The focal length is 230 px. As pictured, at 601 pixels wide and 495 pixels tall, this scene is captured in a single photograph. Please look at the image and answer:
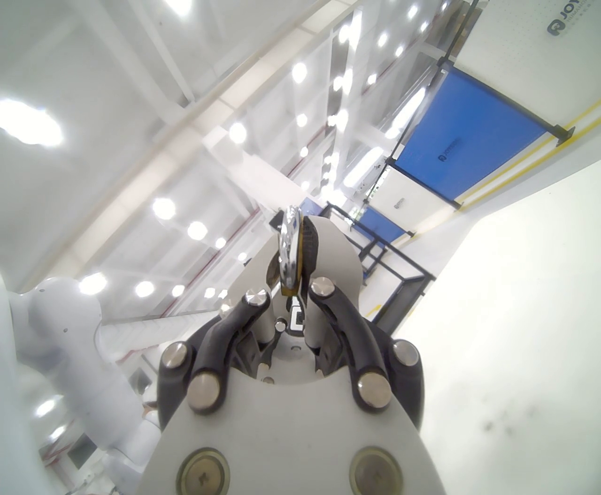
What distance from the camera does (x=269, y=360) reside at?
0.580 feet

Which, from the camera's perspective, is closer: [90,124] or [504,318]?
[504,318]

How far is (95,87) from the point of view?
1880 mm

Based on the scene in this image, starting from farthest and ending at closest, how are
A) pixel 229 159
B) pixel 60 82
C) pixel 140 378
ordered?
pixel 140 378, pixel 229 159, pixel 60 82

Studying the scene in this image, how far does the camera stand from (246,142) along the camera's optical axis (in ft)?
13.098

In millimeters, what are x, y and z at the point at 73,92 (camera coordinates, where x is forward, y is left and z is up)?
(1772, 1913, 1263)

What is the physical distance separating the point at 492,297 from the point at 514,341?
105 mm

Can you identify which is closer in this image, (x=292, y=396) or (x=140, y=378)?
(x=292, y=396)

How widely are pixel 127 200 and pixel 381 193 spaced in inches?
140.54

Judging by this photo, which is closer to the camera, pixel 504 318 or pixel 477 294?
pixel 504 318

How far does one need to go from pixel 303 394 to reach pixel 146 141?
3.360 meters

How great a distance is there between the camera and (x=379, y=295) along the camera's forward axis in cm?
323.4

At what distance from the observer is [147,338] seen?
439.9 centimetres

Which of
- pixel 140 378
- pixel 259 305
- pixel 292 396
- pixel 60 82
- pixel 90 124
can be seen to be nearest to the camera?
pixel 292 396

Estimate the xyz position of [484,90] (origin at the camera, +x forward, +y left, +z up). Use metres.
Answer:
(1.746, -1.555, 1.232)

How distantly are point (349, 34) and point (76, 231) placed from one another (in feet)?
15.936

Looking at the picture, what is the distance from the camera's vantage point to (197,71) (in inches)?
98.98

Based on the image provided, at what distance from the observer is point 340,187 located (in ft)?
20.011

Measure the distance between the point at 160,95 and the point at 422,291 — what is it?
3.063 meters

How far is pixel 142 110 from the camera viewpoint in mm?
2356

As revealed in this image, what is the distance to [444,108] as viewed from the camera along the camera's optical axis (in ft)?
6.789

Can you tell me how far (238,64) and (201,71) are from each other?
0.546 meters

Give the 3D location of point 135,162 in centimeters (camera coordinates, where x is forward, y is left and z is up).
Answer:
(268.6, 196.1, 93.8)
